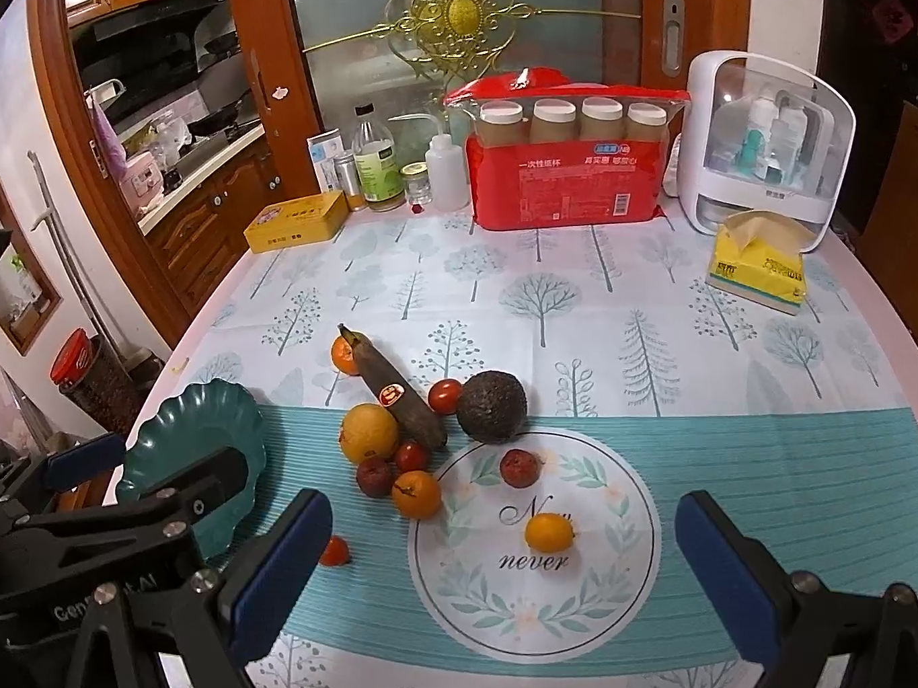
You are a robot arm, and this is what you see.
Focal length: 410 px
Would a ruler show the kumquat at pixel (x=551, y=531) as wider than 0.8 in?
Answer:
Yes.
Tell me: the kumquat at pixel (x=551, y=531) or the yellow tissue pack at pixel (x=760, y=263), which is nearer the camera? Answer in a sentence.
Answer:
Between the kumquat at pixel (x=551, y=531) and the yellow tissue pack at pixel (x=760, y=263), the one that comes first in depth is the kumquat.
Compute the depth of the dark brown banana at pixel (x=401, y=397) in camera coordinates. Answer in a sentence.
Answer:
Seen from the camera, the dark brown banana at pixel (x=401, y=397) lies at a depth of 14.4 in.
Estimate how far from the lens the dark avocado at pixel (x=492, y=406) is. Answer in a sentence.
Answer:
The camera is separated from the dark avocado at pixel (x=492, y=406) by 12.9 in.
